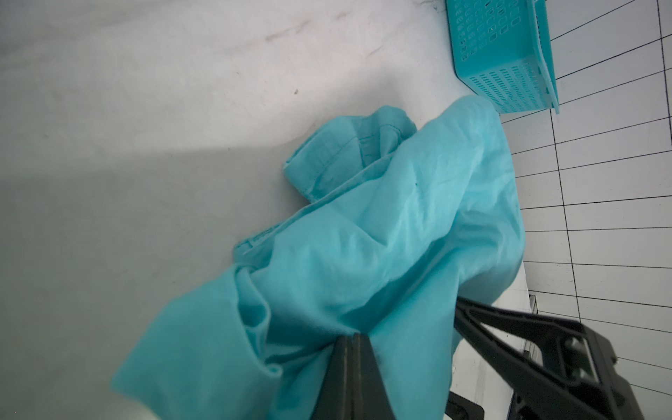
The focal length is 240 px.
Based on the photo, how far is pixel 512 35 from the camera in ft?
0.990

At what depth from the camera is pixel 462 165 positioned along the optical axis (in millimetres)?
127

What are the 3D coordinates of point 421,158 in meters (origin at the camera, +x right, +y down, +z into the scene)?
(0.036, -0.023, 0.112)

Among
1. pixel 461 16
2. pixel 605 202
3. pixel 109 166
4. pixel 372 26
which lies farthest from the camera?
pixel 605 202

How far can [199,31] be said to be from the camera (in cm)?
11.1

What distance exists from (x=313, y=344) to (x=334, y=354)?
11mm

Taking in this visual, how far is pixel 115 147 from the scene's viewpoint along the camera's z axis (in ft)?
0.284

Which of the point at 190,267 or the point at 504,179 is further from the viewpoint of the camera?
the point at 504,179

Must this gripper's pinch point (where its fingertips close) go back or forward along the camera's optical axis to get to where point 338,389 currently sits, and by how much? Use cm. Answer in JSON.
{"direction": "back", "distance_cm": 2.9}

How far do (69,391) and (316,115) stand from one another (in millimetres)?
156

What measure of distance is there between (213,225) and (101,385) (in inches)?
2.40

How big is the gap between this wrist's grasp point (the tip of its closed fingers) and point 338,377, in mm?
26

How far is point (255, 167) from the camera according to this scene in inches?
4.87

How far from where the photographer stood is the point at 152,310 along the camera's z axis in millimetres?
91

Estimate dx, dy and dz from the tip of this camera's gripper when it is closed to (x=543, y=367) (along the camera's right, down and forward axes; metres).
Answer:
(0.097, 0.022, 0.021)

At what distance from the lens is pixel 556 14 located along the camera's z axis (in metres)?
0.500

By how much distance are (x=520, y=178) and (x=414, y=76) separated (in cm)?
50.6

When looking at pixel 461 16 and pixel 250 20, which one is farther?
pixel 461 16

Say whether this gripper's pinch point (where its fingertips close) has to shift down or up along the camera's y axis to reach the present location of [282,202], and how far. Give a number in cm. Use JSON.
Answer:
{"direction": "up", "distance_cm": 5.5}

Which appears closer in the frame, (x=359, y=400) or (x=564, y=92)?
(x=359, y=400)

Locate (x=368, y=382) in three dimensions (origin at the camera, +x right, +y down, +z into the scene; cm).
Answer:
(0.6, 4.6, 6.8)

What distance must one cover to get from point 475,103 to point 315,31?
0.116 metres

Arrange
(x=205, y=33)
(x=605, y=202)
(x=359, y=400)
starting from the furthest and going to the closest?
(x=605, y=202) > (x=205, y=33) > (x=359, y=400)

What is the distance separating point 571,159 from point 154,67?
0.741 meters

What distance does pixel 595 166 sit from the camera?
515 millimetres

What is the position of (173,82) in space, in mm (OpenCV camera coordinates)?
(-74, -52, 101)

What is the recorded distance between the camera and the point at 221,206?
0.364ft
